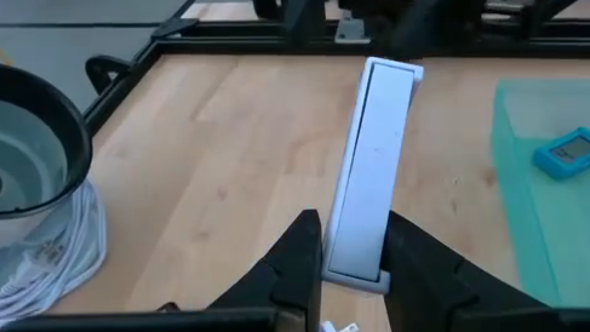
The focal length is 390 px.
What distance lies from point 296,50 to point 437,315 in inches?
21.17

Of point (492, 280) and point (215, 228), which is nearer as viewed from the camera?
point (492, 280)

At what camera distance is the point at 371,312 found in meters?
0.301

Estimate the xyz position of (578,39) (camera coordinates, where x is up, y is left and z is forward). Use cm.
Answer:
(16.5, -37.0, 48.9)

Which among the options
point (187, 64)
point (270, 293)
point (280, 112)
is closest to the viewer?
point (270, 293)

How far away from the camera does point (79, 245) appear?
0.351 m

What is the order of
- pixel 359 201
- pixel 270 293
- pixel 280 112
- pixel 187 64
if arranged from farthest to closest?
pixel 187 64 > pixel 280 112 > pixel 359 201 > pixel 270 293

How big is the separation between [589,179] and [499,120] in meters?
0.101

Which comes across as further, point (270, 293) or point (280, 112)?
point (280, 112)

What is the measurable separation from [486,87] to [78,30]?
3026mm

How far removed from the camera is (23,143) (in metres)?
0.315

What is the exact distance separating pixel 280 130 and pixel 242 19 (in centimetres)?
29.1

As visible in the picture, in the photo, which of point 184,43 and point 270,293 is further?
point 184,43

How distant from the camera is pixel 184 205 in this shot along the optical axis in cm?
40.0

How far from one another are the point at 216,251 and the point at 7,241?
157mm

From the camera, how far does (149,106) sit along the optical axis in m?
0.529

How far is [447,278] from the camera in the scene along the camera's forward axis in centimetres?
6.6

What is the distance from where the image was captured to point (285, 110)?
0.484m

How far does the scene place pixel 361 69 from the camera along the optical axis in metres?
0.527

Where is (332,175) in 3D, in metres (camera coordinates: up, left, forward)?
(-0.009, -0.039, 0.403)

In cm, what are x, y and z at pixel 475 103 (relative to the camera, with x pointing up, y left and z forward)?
(7.3, -21.2, 45.0)

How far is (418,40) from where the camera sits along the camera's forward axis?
192 mm

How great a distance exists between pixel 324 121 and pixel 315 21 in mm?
233
